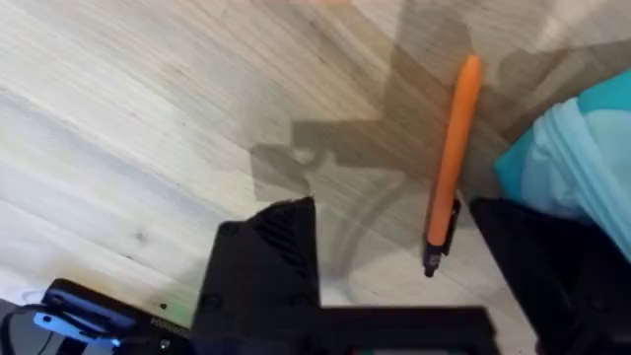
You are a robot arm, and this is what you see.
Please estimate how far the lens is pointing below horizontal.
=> 53 deg
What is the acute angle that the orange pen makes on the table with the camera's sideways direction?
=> 86 deg
